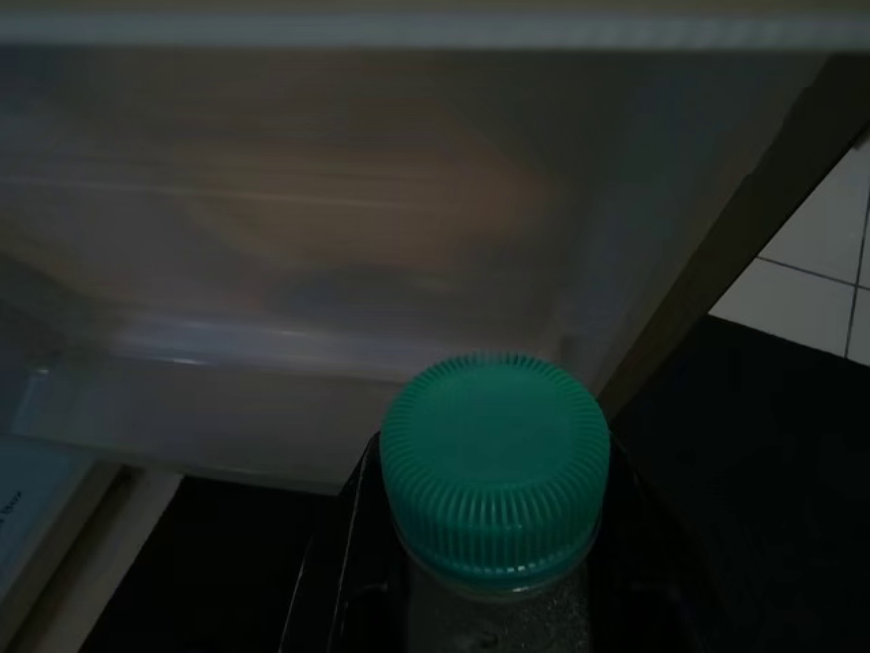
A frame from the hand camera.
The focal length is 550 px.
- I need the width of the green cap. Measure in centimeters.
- 2.9 centimetres
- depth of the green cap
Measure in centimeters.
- 7.1 centimetres
